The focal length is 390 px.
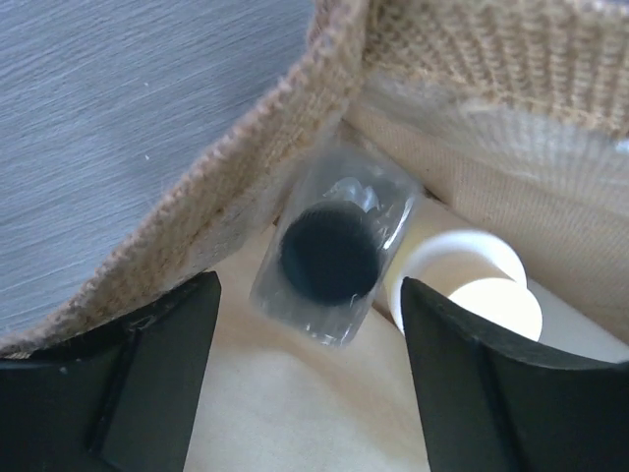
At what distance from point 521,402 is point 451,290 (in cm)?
9.7

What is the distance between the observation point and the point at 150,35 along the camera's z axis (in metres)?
0.272

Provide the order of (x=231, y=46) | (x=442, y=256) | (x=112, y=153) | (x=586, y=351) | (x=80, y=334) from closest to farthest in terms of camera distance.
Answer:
(x=80, y=334)
(x=442, y=256)
(x=586, y=351)
(x=231, y=46)
(x=112, y=153)

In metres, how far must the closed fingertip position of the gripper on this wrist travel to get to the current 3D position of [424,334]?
0.049

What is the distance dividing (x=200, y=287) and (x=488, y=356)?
3.46 inches

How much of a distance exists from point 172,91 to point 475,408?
0.284m

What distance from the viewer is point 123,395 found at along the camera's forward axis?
74 mm

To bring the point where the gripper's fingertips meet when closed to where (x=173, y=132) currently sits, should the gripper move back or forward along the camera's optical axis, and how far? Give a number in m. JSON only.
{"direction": "forward", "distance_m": 0.141}

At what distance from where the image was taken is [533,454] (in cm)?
6.6

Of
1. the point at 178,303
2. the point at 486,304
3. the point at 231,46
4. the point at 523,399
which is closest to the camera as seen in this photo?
the point at 523,399

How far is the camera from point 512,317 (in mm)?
158

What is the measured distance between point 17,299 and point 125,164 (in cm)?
16.1

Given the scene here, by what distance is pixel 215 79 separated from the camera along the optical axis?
27.9cm

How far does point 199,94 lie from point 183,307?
220 mm

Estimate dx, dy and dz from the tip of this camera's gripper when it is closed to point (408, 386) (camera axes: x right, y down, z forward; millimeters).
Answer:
(65, 83, 108)

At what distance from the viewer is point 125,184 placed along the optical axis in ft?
0.991

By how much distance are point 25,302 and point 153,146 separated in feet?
0.608

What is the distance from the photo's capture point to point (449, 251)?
17.8cm

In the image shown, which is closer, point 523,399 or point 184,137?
point 523,399

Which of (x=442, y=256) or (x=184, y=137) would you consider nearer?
(x=442, y=256)

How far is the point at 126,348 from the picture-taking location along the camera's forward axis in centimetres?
7.8

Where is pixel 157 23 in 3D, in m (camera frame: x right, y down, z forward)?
(-0.111, -0.152, 0.270)

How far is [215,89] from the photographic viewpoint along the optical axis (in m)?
0.282

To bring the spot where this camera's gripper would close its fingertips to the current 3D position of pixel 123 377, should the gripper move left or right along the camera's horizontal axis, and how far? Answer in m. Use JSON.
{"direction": "left", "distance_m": 0.035}

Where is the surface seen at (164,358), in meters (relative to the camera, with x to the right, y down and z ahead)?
(-0.037, 0.030, 0.095)

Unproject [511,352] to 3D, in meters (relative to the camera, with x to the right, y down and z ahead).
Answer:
(0.039, 0.023, 0.076)

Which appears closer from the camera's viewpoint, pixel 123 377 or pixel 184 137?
pixel 123 377
